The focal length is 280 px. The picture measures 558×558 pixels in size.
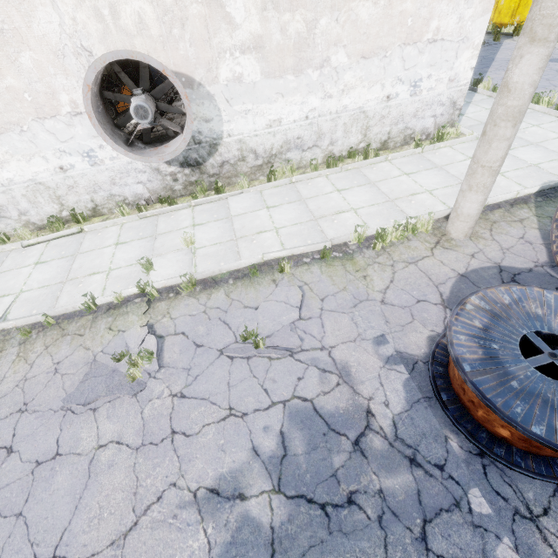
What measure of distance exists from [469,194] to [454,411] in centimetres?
379

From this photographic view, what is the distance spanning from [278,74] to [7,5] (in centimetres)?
533

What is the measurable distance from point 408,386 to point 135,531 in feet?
12.3

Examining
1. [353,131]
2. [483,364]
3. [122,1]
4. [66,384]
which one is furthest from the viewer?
[353,131]

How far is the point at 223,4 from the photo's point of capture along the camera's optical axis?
586 cm

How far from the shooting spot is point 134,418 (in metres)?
4.04

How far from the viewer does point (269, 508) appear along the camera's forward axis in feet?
10.3

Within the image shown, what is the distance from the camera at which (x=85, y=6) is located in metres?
5.43

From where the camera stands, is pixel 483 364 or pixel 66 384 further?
pixel 66 384

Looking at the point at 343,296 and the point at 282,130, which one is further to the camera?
the point at 282,130

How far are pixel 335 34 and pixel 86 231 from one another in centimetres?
815

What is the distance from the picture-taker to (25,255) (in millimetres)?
7328

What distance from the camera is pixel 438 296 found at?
15.9 ft

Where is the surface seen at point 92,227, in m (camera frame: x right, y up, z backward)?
(-5.16, 1.44, -7.74)

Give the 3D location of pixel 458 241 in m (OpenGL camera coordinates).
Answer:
(3.67, 0.78, -5.72)

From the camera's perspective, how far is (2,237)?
7797 millimetres

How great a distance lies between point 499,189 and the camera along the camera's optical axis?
6758 mm

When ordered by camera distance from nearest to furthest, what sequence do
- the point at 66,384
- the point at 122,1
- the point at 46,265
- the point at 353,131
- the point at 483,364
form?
the point at 483,364
the point at 66,384
the point at 122,1
the point at 46,265
the point at 353,131

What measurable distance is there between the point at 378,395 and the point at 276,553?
2.10 m

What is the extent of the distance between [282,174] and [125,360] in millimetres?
6489

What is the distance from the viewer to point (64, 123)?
6586 millimetres

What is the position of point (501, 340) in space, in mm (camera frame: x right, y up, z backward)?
(2598, -717, -3254)

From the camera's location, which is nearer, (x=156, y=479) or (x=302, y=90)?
(x=156, y=479)
